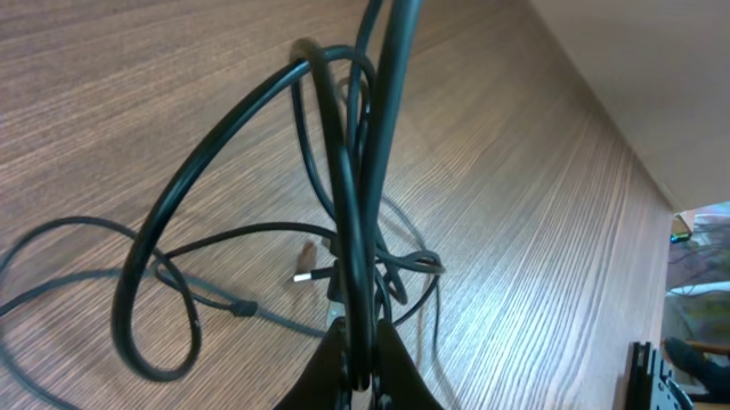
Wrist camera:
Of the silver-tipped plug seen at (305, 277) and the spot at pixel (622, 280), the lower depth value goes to the silver-tipped plug seen at (305, 277).
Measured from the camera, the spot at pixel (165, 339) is 0.220 meters away.
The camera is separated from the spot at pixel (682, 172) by 0.688 meters.
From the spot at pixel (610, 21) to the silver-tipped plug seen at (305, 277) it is 0.679 meters.
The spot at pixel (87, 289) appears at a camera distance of 0.207 meters.
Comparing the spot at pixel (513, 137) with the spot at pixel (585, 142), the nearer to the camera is the spot at pixel (513, 137).
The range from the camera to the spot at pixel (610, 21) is 0.618 meters.
